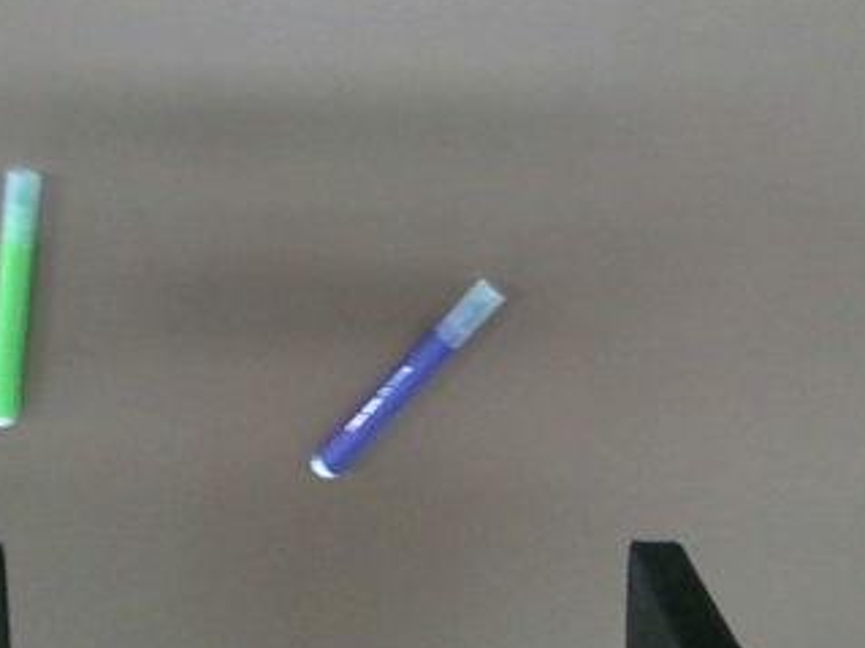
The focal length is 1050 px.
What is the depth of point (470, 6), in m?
0.504
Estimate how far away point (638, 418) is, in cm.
55.9
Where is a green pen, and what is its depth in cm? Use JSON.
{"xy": [12, 286], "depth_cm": 52.4}
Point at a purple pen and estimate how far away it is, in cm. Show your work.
Position in the image: (481, 299)
Endpoints: (318, 475), (494, 287)
Size in the image = √((494 − 318)² + (475 − 287)²) = 258 px
Physical size ≈ 13.8 cm
Depth = focal length × physical size ÷ size in the image = 1050 × 13.8 ÷ 258 = 56.2 cm
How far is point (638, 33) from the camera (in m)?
0.508
